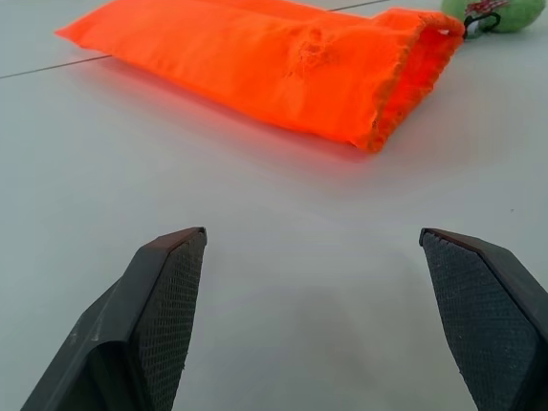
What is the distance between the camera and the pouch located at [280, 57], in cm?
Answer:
18.5 cm
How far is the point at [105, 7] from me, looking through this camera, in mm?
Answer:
240 mm
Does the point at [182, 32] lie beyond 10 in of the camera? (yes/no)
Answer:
no
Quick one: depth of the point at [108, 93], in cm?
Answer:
21.9 cm
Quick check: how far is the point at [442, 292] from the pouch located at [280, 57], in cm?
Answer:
13.7 cm
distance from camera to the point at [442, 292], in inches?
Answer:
3.6 in
